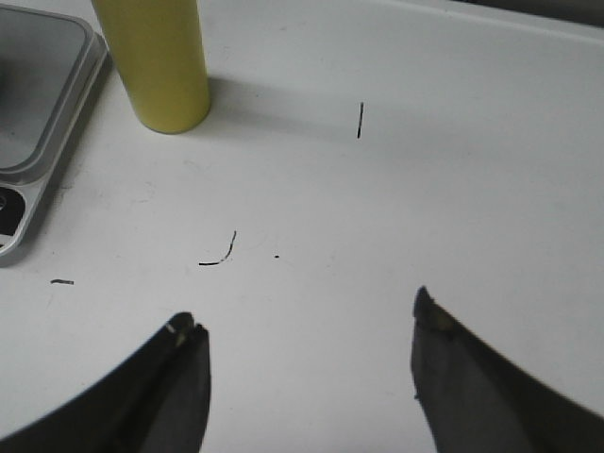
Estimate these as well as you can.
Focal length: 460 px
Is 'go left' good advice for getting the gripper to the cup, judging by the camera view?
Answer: yes
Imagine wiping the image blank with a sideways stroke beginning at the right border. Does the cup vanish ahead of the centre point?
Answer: no
